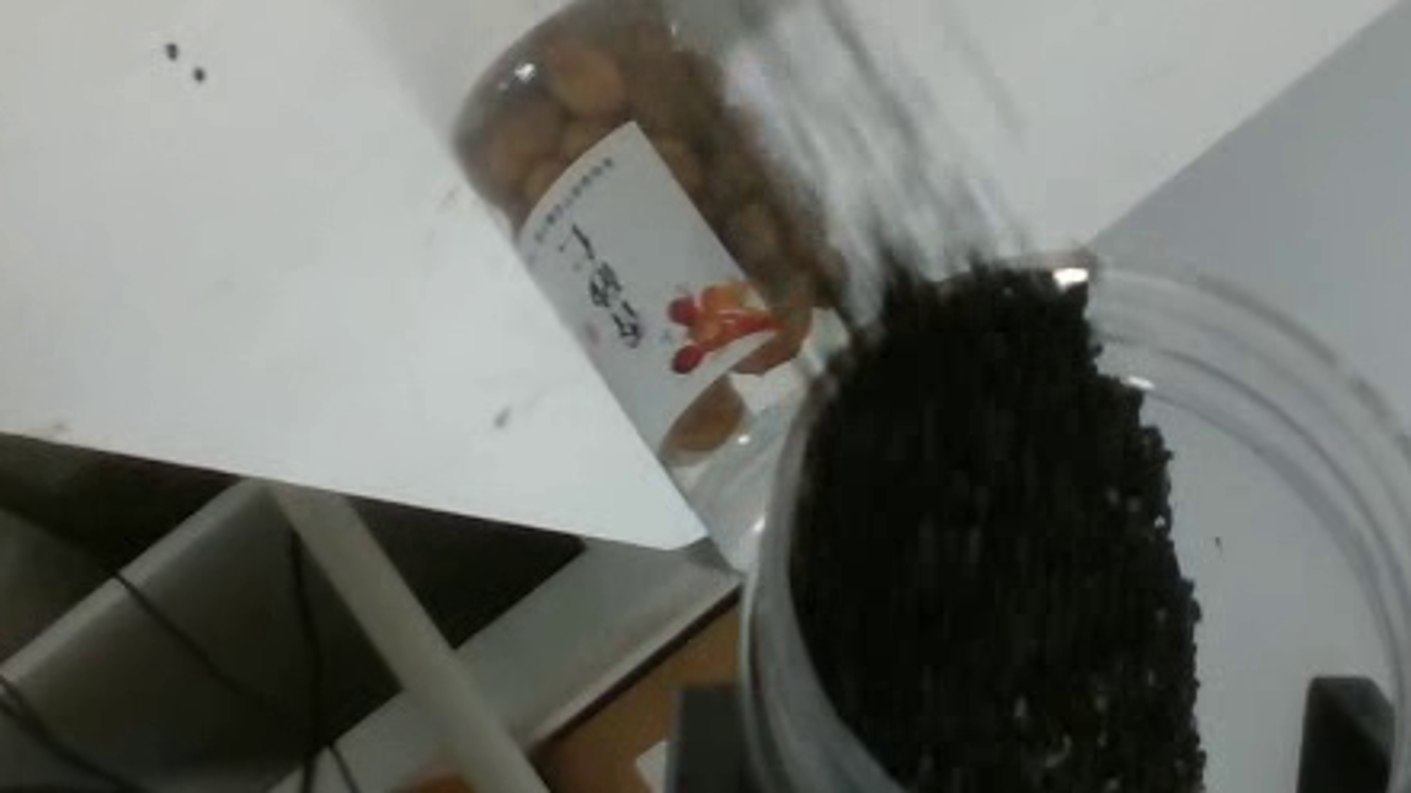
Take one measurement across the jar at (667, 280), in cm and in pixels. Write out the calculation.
Real size: about 5.6 cm
Edge pixels: (580, 338), (797, 196)
Size in the image = sqrt((797 - 580)^2 + (338 - 196)^2) = 259 px
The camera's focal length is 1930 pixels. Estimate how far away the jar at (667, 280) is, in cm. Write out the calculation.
Depth = focal length * real size / size in the image = 1930 * 5.6 / 259 = 41.7 cm
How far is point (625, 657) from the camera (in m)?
1.34
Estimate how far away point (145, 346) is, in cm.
43.4
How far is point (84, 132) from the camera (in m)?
0.36
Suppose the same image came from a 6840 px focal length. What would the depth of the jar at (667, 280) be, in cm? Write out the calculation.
Depth = focal length * real size / size in the image = 6840 * 5.6 / 259 = 147.9 cm
